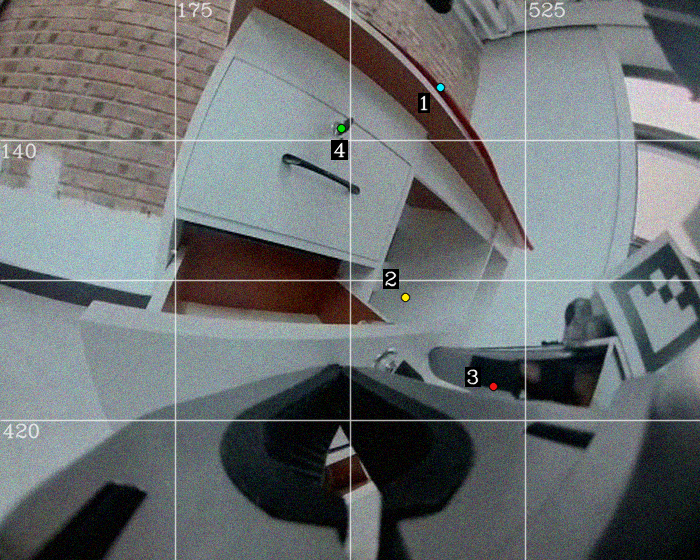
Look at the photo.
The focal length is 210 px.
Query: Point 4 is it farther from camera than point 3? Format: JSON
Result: {"answer": true}
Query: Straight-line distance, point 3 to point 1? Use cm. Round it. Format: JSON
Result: {"answer_cm": 36}
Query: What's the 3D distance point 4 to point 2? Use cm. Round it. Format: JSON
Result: {"answer_cm": 78}
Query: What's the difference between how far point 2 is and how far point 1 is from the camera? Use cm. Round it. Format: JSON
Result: {"answer_cm": 69}
